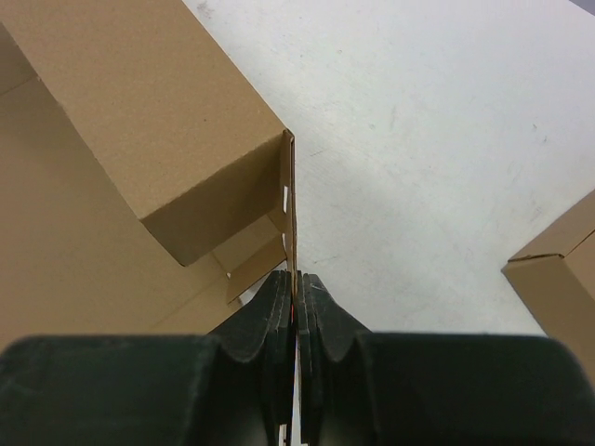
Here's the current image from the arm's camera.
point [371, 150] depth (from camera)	0.344 m.
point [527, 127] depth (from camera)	0.364 m.
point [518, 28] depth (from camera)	0.389 m.
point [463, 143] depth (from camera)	0.354 m.
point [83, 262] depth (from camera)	0.296 m.
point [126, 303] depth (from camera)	0.291 m.
